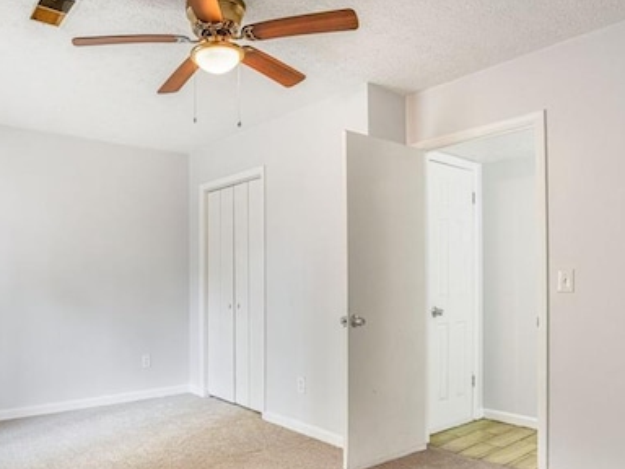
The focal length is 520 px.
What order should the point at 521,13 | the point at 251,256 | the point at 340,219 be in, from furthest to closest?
the point at 251,256
the point at 340,219
the point at 521,13

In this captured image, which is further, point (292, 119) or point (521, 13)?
point (292, 119)

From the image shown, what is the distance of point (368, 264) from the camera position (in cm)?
323

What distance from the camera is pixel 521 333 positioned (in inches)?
177

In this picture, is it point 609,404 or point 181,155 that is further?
point 181,155

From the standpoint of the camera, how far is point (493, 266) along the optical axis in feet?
15.4

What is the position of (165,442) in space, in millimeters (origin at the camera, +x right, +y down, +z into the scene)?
(-1025, 1446, 3479)

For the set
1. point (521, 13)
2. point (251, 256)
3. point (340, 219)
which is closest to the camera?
point (521, 13)

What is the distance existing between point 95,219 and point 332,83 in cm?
244

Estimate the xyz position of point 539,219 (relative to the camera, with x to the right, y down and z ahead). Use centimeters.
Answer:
(122, -8, 308)

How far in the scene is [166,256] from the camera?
4966mm

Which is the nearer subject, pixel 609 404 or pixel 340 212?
pixel 609 404

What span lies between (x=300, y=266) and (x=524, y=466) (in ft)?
6.26

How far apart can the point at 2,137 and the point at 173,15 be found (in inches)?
95.2

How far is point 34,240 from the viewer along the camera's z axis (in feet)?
13.5

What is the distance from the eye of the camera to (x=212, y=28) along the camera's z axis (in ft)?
6.96

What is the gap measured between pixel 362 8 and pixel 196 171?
290cm

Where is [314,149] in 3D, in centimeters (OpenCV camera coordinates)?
(0, -61, 387)

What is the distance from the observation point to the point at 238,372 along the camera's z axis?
14.8 feet

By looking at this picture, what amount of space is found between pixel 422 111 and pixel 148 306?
9.61 ft

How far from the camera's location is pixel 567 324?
2.96 metres

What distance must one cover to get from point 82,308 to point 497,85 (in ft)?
11.8

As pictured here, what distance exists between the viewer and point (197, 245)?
16.4 feet
